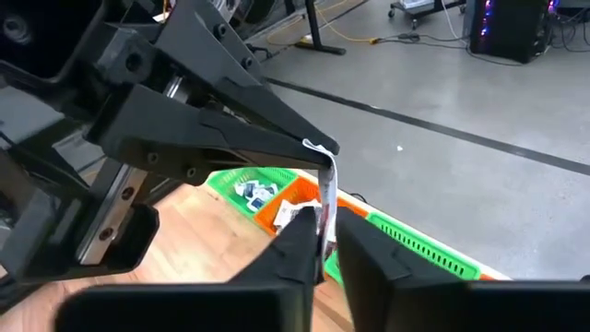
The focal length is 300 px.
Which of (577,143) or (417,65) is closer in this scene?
(577,143)

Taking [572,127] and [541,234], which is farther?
[572,127]

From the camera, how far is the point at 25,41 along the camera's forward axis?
10.0 centimetres

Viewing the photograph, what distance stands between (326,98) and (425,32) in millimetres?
1338

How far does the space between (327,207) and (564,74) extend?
2.694 metres

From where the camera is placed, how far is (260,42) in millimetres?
3570

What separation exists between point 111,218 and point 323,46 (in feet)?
10.940

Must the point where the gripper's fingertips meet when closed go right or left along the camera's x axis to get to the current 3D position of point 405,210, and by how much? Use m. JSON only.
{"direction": "right", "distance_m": 0.513}

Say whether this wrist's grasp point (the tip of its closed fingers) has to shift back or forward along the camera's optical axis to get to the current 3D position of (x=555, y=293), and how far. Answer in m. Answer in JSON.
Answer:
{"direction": "back", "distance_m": 0.074}

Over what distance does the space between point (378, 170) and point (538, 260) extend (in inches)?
32.86

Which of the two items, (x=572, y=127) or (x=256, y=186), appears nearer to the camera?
(x=256, y=186)

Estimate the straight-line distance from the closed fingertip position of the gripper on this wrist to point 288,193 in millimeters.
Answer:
404

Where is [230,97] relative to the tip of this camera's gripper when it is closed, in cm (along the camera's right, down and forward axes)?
(-3.8, -4.5, 0.7)

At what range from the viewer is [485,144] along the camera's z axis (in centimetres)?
170.6

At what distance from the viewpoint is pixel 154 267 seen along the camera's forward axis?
20.46 inches

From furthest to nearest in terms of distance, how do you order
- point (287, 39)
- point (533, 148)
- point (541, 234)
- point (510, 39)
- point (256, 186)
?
point (287, 39) → point (510, 39) → point (533, 148) → point (541, 234) → point (256, 186)

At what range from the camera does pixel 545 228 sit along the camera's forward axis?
4.153 ft

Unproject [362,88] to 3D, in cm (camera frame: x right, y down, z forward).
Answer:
(51.6, -64.6, 248.2)

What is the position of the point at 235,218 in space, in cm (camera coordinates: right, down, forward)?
(-12.2, 9.8, 56.2)

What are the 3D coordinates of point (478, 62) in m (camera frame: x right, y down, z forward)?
(1.423, -0.828, 2.367)

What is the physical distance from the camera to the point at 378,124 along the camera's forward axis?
2076 mm

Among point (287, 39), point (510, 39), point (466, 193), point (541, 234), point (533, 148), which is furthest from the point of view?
point (287, 39)

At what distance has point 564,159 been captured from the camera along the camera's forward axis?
1.507 metres

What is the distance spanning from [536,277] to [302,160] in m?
1.435

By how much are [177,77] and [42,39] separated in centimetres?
4.4

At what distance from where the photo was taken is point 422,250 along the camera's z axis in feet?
1.267

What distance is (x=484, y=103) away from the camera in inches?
77.67
